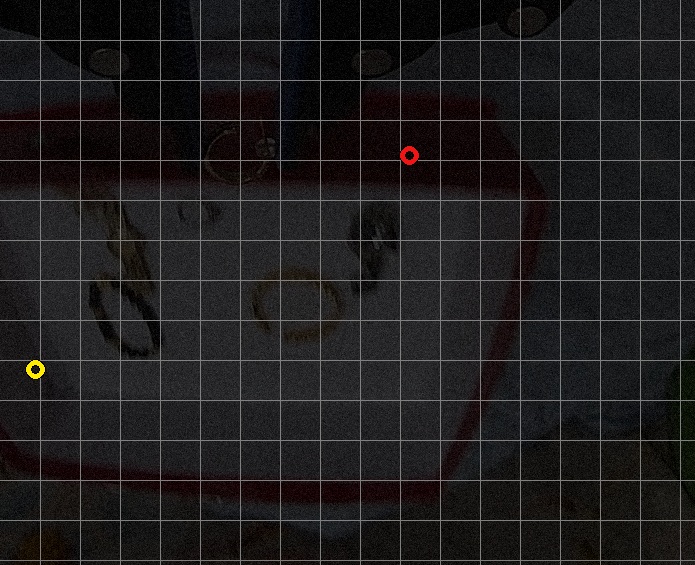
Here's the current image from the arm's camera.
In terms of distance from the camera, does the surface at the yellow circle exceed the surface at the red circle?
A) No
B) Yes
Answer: B) Yes
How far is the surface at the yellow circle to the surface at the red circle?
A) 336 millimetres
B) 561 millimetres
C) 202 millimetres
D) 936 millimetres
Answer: A) 336 millimetres
